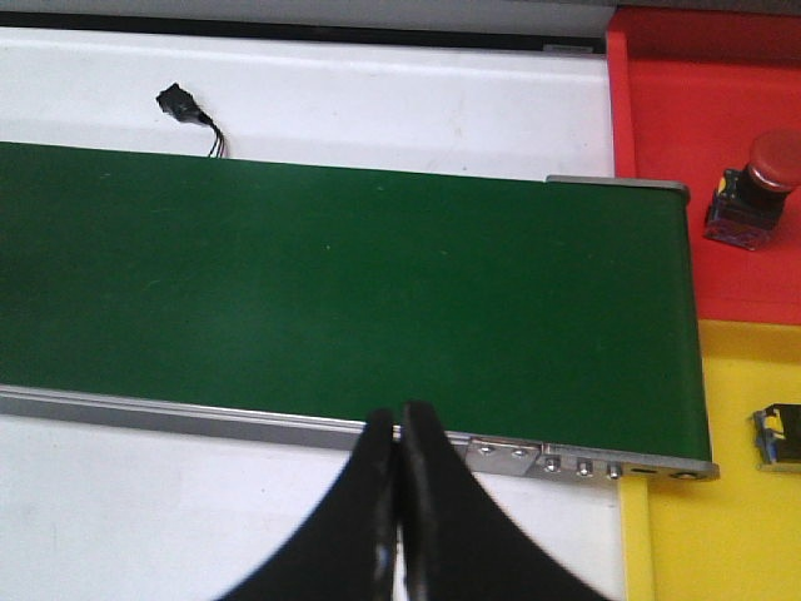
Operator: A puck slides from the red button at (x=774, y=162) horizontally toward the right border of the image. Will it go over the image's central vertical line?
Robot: no
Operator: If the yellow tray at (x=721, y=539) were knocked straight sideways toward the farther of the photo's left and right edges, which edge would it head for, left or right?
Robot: left
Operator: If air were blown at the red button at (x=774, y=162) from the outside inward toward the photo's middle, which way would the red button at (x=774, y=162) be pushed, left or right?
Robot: left
